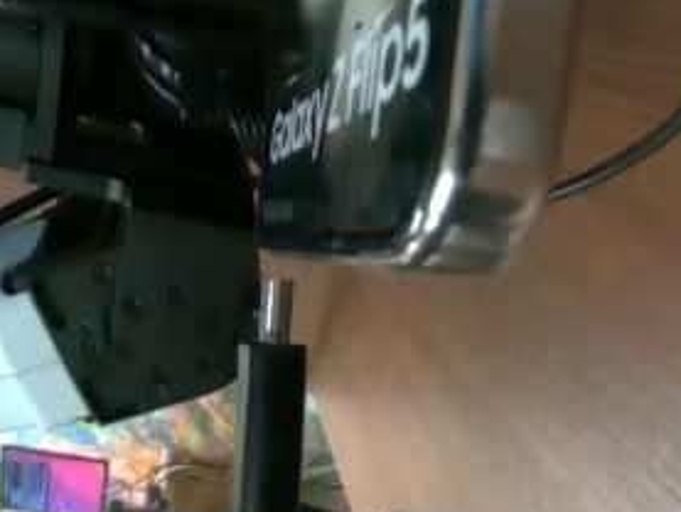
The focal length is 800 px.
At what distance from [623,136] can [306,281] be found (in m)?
0.601

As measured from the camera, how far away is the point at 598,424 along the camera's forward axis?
14.68 inches

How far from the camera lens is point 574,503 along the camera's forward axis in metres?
0.377

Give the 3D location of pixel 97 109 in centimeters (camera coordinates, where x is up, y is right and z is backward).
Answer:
(4.3, -7.2, -23.3)

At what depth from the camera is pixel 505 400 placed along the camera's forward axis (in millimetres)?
461

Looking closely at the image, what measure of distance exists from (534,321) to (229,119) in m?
0.280

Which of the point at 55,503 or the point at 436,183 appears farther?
the point at 55,503

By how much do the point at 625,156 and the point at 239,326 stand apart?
0.742 feet

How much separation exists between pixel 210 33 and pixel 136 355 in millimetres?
120

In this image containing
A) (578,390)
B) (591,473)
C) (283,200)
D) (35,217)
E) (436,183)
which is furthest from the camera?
(578,390)

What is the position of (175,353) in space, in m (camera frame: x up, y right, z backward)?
(-0.030, -0.051, -0.239)

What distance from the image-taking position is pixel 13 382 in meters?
0.238

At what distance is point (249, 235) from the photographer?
8.90 inches

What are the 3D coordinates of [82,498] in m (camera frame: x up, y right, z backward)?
(-0.630, -0.673, -1.988)

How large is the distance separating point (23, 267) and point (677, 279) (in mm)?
258

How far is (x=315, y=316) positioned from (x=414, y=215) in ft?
2.844

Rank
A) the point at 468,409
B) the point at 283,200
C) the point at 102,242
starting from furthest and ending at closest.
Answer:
the point at 468,409, the point at 102,242, the point at 283,200

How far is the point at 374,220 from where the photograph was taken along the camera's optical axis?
58 millimetres

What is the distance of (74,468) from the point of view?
1.991 metres

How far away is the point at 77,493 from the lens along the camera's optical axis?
1986 mm

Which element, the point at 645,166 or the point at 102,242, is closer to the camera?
the point at 102,242

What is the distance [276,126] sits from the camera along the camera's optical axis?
107mm

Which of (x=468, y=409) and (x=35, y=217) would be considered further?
(x=468, y=409)
